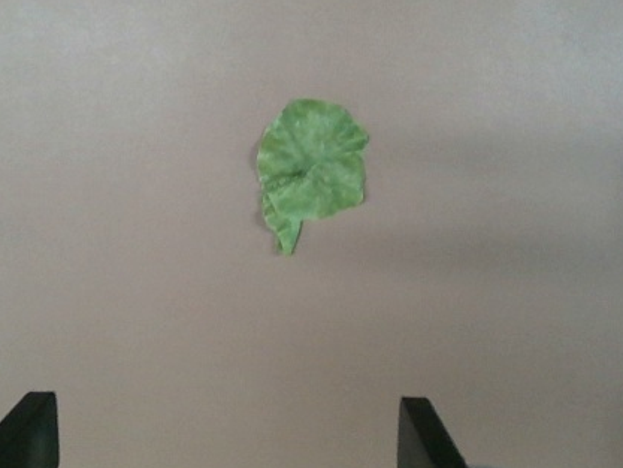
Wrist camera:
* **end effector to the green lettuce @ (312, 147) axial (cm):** 38
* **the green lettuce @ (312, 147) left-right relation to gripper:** right
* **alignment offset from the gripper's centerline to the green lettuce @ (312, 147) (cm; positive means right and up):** [5, 8]
